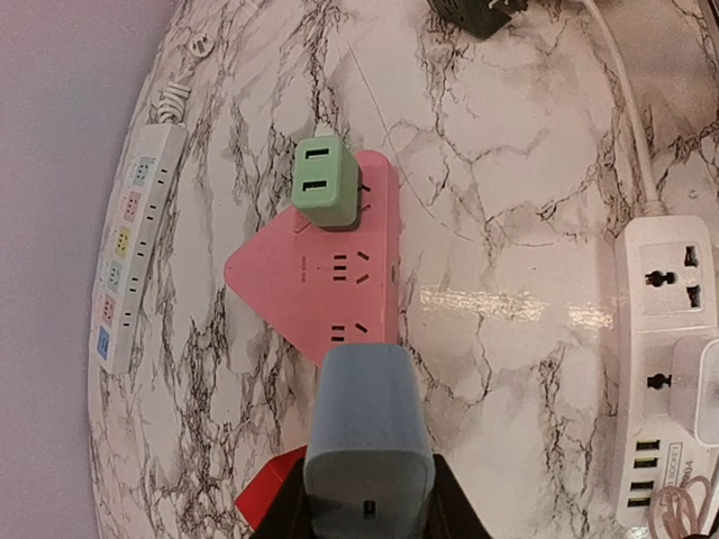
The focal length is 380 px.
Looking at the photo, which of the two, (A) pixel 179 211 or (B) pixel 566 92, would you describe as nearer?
(B) pixel 566 92

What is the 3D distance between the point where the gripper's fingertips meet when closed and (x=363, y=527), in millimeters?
19

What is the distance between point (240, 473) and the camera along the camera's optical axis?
29.1cm

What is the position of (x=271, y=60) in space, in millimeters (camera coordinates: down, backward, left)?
(-221, -336, 97)

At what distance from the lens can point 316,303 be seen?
0.226 metres

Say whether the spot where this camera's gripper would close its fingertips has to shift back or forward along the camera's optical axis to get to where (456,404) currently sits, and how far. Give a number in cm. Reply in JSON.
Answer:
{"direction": "forward", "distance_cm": 12.3}

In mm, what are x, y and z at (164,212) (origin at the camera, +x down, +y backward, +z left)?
(-73, -387, 230)

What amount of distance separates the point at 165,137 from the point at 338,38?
0.216 m

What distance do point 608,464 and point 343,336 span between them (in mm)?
174

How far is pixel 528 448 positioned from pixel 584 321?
0.079 m

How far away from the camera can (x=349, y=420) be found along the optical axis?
0.249 ft

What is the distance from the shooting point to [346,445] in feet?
0.225

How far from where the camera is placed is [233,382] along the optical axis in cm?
30.4

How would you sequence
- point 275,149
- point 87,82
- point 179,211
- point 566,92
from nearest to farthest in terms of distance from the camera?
point 566,92
point 275,149
point 179,211
point 87,82

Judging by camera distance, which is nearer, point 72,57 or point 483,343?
point 483,343

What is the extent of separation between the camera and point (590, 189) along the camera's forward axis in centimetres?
19.2

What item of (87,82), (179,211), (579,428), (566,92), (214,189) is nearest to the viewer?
(579,428)

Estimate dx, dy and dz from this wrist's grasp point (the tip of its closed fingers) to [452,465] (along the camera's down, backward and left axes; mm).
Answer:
(63, -118, -52)

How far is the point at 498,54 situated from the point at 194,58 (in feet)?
1.299

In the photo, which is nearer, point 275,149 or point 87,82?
point 275,149

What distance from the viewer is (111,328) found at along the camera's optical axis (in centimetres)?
37.1

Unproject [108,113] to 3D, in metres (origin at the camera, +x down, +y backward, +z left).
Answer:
(-0.255, -0.461, 0.403)

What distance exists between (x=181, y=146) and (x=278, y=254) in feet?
0.822

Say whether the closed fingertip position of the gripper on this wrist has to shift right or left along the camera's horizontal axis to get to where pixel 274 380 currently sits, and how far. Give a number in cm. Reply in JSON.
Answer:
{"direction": "left", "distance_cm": 7.2}

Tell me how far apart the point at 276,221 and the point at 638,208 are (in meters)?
0.224

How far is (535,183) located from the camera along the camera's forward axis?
0.682ft

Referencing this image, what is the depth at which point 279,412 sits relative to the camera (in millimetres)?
277
